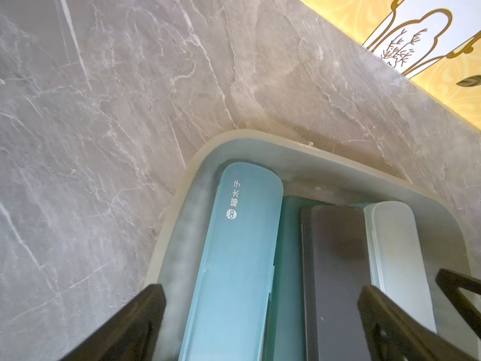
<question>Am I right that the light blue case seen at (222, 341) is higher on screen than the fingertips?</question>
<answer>no</answer>
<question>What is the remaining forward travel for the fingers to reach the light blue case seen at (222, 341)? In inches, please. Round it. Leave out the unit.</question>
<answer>2</answer>
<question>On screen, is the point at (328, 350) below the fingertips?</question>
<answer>yes</answer>
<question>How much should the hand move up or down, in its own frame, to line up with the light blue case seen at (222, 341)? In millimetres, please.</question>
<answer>down 123</answer>
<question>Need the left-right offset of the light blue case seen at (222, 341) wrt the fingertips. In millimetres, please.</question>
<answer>left 32</answer>
